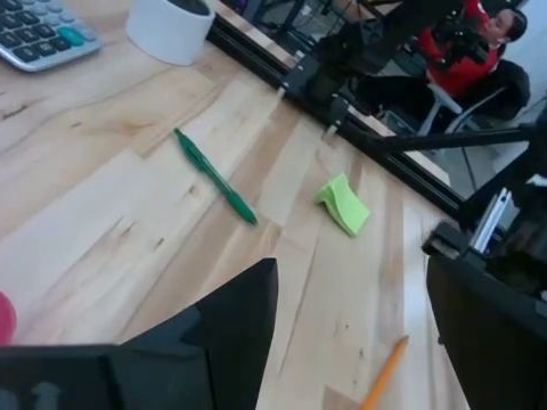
[request] distance left right from fingers to the orange pencil, in mm?
[reply] 57 right
[request] Which way should the end effector shift to line up with the calculator, left or right?
[reply] left
[request] From fingertips to the green pen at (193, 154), what's the distance, in mm?
[reply] 338
[request] Tell me how much farther the gripper must advance to line up with the calculator. Use mm.
[reply] 304
[request] In the image seen by the wrist camera, must the arm shift upward or downward to aim at the calculator?
[reply] up
[request] Work out how far the orange pencil is from the camera's viewpoint. Use mm.
[reply] 361
